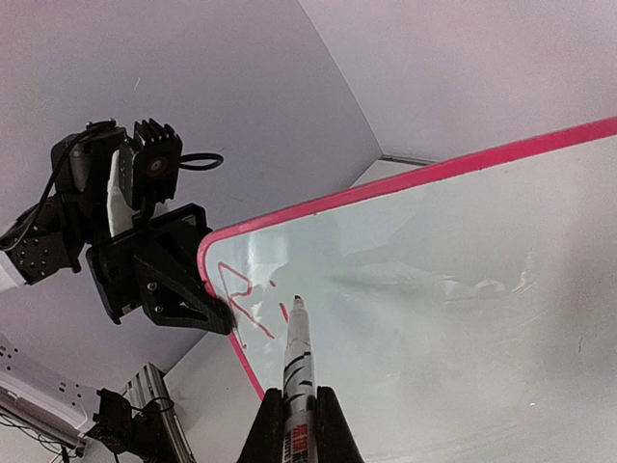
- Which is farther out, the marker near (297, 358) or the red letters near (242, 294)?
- the red letters
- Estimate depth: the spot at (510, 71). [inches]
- 15.7 in
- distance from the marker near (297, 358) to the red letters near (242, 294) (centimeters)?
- 8.7 cm
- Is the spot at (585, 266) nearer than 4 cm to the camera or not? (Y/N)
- N
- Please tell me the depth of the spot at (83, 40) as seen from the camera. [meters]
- 0.425 m
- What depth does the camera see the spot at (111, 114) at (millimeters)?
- 496 mm
